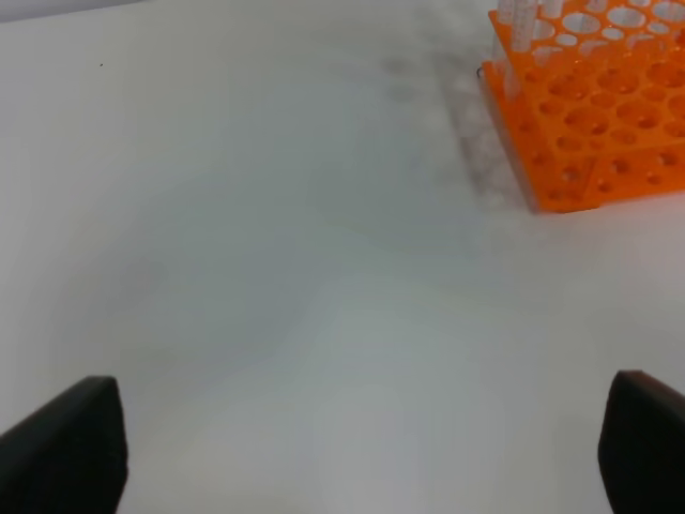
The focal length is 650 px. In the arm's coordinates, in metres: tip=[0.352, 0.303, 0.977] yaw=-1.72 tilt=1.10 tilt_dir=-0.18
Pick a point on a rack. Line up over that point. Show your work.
Rack: at (589, 118)
Where the gripper would land: below the image
Offset right in the image ≈ 0.159 m
Offset up in the image ≈ 0.278 m
Image right, in the arm's axes = (cos(yaw), sin(yaw)) = (cos(-1.72), sin(-1.72)) = (-0.149, -0.989)
Image up, in the arm's axes = (-sin(yaw), cos(yaw)) = (0.989, -0.149)
Move = offset right * image right + offset up * image up = 0.159 * (-0.149, -0.989) + 0.278 * (0.989, -0.149) = (0.251, -0.199) m
Target = tip + move = (0.352, 0.303) + (0.251, -0.199) = (0.603, 0.104) m
Length of the move = sqrt(0.251^2 + (-0.199)^2) = 0.320 m
Lined up before the move (within 0.02 m)? 0.320 >= 0.02, so no
